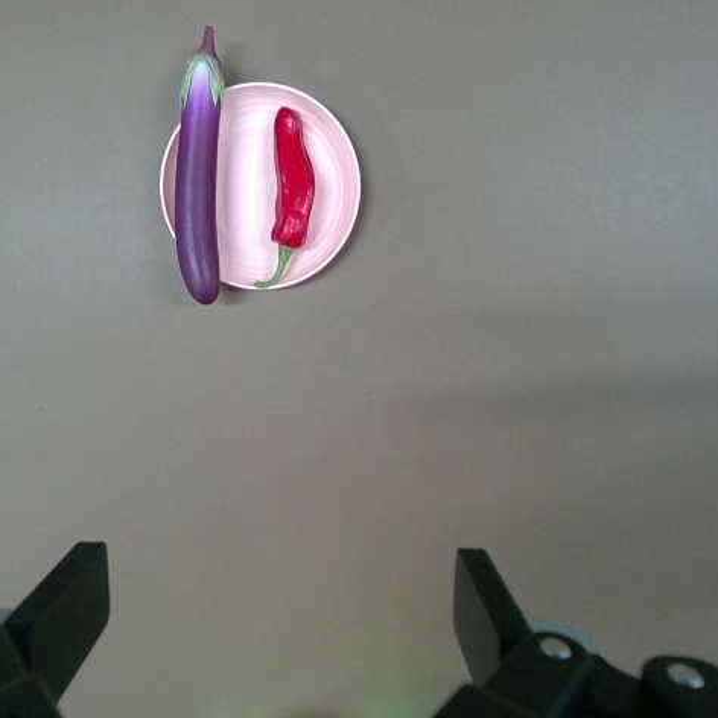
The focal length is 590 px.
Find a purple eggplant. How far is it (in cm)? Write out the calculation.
Location: (201, 95)
Endpoints: (196, 300), (200, 43)
Size in pixels = sqrt((200 - 196)^2 + (300 - 43)^2) = 257 px
Physical size: about 23.3 cm
Depth = focal length * physical size / size in pixels = 590 * 23.3 / 257 = 53.5 cm
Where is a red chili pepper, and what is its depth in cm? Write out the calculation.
Location: (295, 174)
Endpoints: (281, 277), (299, 116)
Size in pixels = sqrt((299 - 281)^2 + (277 - 116)^2) = 162 px
Physical size: about 15.5 cm
Depth = focal length * physical size / size in pixels = 590 * 15.5 / 162 = 56.5 cm
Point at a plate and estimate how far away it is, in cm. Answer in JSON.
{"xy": [245, 146], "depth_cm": 59.1}
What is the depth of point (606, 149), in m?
0.585
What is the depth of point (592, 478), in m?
0.641
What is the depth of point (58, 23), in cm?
58.1
